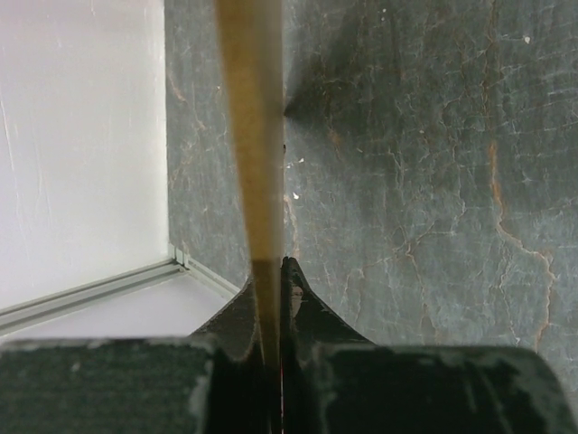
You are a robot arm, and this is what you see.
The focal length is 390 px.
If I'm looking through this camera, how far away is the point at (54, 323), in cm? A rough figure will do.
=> Around 63 cm.
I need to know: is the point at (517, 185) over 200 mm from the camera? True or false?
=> True.
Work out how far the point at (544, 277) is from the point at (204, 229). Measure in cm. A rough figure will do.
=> Around 49 cm.
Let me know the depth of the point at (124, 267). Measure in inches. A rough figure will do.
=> Around 29 in.
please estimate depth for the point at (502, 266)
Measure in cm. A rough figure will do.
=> Around 34 cm.
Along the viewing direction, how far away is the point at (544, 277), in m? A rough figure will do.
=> Around 0.32 m.
